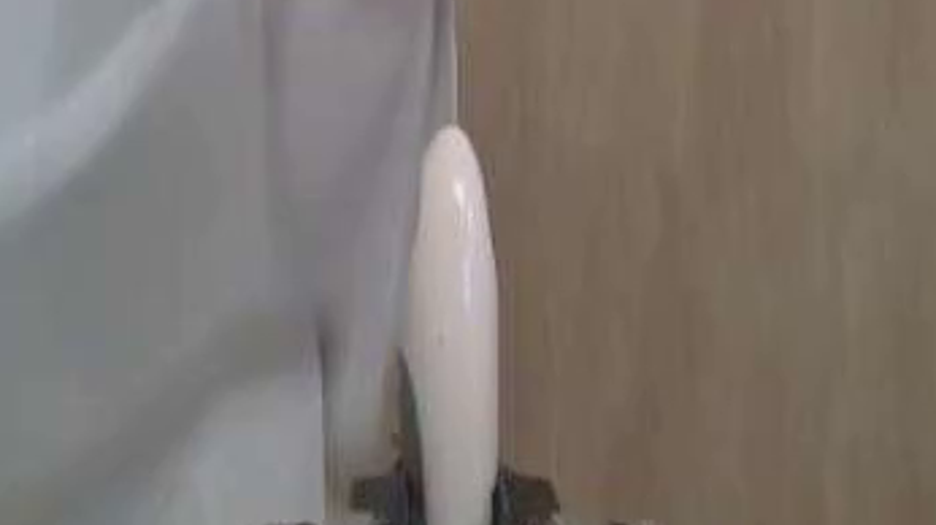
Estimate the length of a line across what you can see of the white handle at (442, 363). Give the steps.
Actual span ≈ 2.0 cm
Edge pixels: (407, 363), (499, 363)
Span in the image = 499 - 407 = 92 px
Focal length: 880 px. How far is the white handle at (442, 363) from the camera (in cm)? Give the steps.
Depth = focal length * actual span / span in the image = 880 * 2.0 / 92 = 19.1 cm
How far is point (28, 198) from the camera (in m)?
0.185
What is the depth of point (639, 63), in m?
0.526
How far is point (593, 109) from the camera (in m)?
0.546
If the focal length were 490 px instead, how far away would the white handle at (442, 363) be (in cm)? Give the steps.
Depth = focal length * actual span / span in the image = 490 * 2.0 / 92 = 10.7 cm
